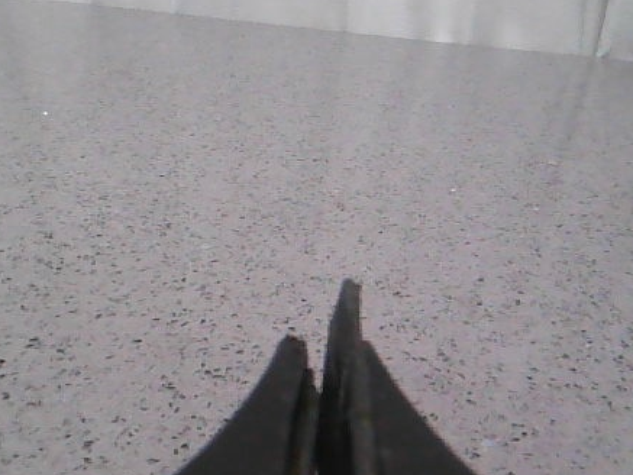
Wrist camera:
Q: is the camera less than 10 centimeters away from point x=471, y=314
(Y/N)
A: N.
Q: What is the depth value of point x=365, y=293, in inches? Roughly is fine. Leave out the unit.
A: 11
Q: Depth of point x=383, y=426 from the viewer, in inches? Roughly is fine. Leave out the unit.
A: 3
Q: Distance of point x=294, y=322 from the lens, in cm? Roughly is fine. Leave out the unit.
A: 26
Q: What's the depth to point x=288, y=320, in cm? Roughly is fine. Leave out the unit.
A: 26
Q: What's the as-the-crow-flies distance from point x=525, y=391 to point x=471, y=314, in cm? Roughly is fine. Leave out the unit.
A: 5
